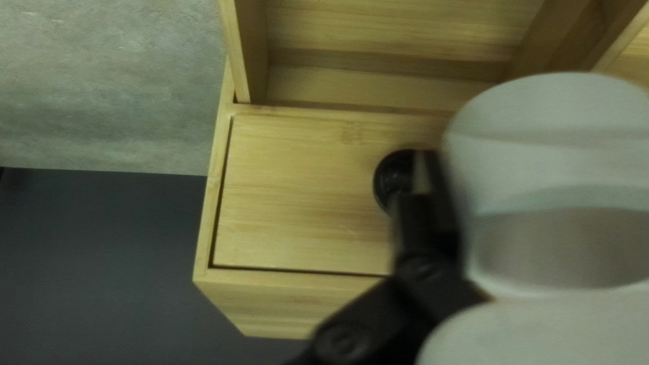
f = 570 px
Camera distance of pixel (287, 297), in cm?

Roughly 25.4 centimeters.

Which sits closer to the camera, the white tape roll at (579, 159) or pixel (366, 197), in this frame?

The white tape roll at (579, 159), it seems.

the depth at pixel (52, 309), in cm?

Roughly 57.4 centimeters from the viewpoint.

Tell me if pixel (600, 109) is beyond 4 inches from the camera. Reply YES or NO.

YES

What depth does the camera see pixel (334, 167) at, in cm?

25.0 centimeters.

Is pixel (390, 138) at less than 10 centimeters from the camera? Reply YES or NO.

NO

